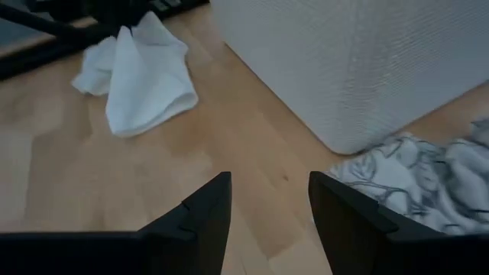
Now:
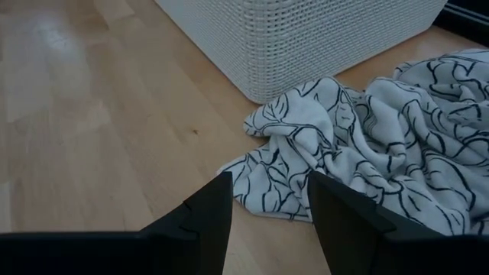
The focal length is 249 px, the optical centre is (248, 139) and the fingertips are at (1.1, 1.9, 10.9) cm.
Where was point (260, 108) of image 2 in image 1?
[347, 163]
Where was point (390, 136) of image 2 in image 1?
[476, 203]
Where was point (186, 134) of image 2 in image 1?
[279, 181]
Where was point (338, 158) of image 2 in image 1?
[426, 218]
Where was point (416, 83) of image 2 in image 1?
out of view
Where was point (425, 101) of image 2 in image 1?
out of view
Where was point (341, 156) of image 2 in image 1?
[430, 217]
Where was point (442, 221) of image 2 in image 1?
out of view
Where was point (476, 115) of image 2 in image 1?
out of view
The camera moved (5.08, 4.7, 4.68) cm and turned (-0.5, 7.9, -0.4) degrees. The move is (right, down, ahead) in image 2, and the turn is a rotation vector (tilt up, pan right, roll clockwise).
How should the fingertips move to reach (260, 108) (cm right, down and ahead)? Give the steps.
In image 1: (347, 163)
Lens distortion: small
Without the rotation = (347, 163) rotated by (0.5, -7.9, 0.4) degrees = (309, 160)
Parallax in y = 160 - 108 = 52 px
Pixels from centre = 160 - 139 = 21 px
Depth = (focal length * move down - pixels from centre * move ahead) / parallax = (249 * 4.7 - 21 * 4.68) / 52 = (1170.3 - 98.28) / 52 = 1072.02 / 52 = 20.6 cm
Right of the camera = (x - centre x) * depth / focal length = (260 - 248) * 20.6 / 249 = 1.0 cm
Down from the camera = (y - centre y) * depth / focal length = (108 - 139) * 20.6 / 249 = -2.6 cm
From the fingertips = (right, down, depth) - fingertips = (1.0, -2.6, 20.6) - (1.1, 1.9, 10.9) = (-0.1, -4.5, 9.7) cm
Between the fingers? no
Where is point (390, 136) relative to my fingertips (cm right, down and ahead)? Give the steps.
In image 1: (476, 203)
Lens distortion: small
Without the rotation = (476, 203) rotated by (0.5, -7.9, 0.4) degrees = (419, 195)
Parallax in y = 195 - 136 = 59 px
Pixels from centre = 195 - 139 = 56 px
Depth = (focal length * move down - pixels from centre * move ahead) / parallax = (249 * 4.7 - 56 * 4.68) / 59 = (1170.3 - 262.08) / 59 = 908.22 / 59 = 15.4 cm
Right of the camera = (x - centre x) * depth / focal length = (390 - 248) * 15.4 / 249 = 8.8 cm
Down from the camera = (y - centre y) * depth / focal length = (136 - 139) * 15.4 / 249 = -0.2 cm
From the fingertips = (right, down, depth) - fingertips = (8.8, -0.2, 15.4) - (1.1, 1.9, 10.9) = (7.7, -2.1, 4.5) cm
Between the fingers? no
